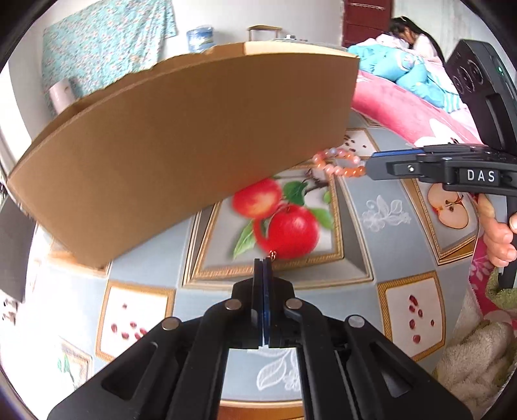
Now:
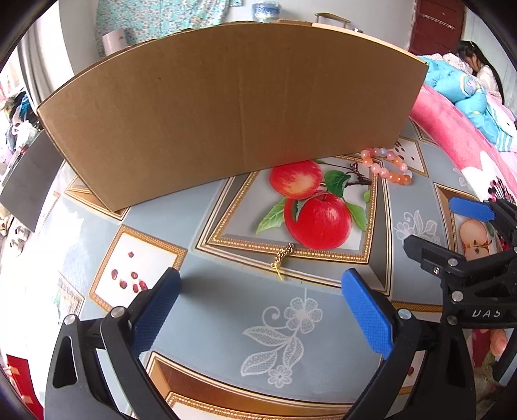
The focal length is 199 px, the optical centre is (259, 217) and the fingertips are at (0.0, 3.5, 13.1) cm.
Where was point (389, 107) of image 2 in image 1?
[329, 108]
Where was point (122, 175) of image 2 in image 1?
[98, 231]
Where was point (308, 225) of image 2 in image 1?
[279, 239]
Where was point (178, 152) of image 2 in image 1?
[145, 200]
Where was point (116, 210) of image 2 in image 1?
[100, 267]
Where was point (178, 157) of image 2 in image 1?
[146, 204]
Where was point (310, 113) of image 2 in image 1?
[255, 135]
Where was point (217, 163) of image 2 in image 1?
[182, 202]
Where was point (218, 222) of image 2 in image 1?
[197, 257]
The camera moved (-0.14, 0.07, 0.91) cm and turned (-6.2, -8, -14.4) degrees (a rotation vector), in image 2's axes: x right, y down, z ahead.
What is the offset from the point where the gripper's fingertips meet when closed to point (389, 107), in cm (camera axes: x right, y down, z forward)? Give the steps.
In image 1: (329, 108)
Lens distortion: too large to triangulate
Depth ≈ 12.3 cm
Right of the camera ≈ 11.2 cm
Down from the camera ≈ -9.4 cm
Offset = (right, down, depth) - fingertips = (11.2, -9.4, 12.3) - (0.0, 3.5, 13.1) = (11.2, -12.9, -0.8) cm
Between the fingers? no
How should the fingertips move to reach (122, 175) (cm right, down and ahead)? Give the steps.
In image 1: (98, 231)
Lens distortion: too large to triangulate
Depth ≈ 11.1 cm
Right of the camera ≈ -9.4 cm
Down from the camera ≈ -2.9 cm
Offset = (right, down, depth) - fingertips = (-9.4, -2.9, 11.1) - (0.0, 3.5, 13.1) = (-9.4, -6.4, -2.0) cm
Between the fingers? no
